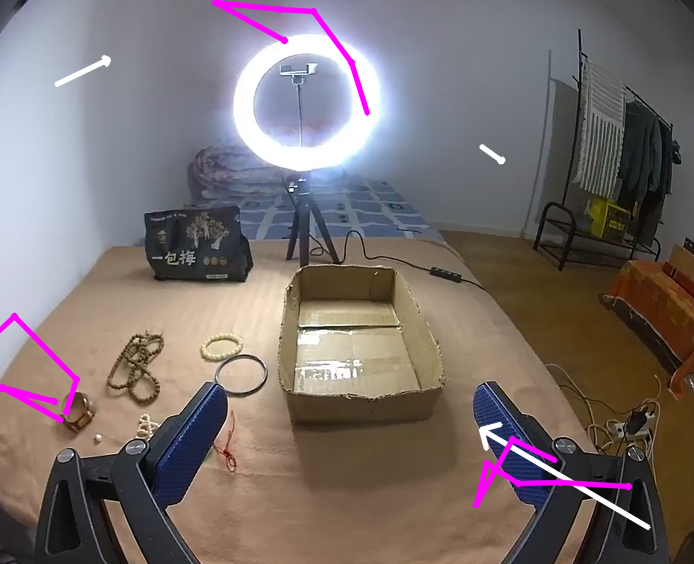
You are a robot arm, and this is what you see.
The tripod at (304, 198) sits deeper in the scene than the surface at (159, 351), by 17.5 centimetres.
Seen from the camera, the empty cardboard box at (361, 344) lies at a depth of 40.4 centimetres.
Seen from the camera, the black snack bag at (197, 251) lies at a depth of 53.5 centimetres.
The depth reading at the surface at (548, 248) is 177.0 centimetres.
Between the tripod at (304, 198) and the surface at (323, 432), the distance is 41.1 centimetres.
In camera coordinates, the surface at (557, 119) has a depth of 150.5 centimetres.
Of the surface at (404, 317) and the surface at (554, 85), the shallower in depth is the surface at (404, 317).
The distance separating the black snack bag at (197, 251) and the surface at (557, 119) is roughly 239.1 centimetres.
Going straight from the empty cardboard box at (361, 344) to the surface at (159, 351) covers 30.4 centimetres.
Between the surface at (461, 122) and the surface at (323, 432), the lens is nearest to the surface at (323, 432).
